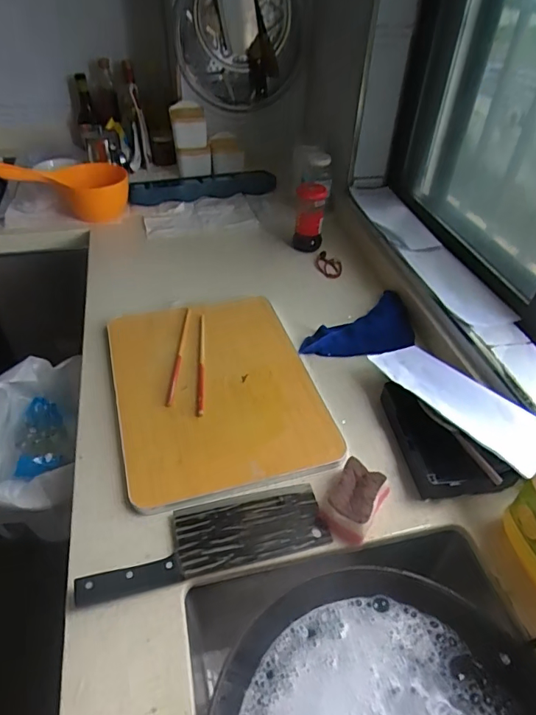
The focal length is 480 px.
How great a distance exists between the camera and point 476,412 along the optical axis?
2.234ft

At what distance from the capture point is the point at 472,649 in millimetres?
535

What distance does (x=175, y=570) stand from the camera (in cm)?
53.4

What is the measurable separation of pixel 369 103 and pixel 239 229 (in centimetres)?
40.9

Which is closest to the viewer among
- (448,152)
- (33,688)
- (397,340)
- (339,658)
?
(339,658)

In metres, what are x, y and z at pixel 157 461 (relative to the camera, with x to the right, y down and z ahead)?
(-0.147, 0.138, 0.640)

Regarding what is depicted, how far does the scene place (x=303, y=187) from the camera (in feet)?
3.51

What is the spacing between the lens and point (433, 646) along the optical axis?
538 mm

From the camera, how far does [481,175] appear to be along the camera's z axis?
1.06 metres

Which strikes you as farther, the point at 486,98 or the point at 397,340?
the point at 486,98

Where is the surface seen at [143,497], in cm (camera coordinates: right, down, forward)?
(-15.5, 17.6, 60.0)

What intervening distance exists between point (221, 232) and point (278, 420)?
24.66 inches

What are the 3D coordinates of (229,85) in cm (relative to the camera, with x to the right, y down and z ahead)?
(-11.7, -82.4, 145.1)

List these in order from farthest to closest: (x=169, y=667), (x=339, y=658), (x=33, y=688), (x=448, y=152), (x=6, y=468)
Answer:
(x=33, y=688) > (x=448, y=152) > (x=6, y=468) > (x=339, y=658) > (x=169, y=667)

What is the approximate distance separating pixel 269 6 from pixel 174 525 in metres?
1.42

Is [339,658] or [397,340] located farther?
[397,340]

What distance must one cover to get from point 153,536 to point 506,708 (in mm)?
419

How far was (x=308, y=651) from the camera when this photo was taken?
1.737ft

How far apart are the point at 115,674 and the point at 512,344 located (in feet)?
2.31

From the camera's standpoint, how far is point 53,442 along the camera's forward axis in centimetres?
78.8

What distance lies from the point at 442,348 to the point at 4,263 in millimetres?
1033

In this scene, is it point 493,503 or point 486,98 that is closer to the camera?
point 493,503

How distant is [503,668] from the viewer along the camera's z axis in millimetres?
510
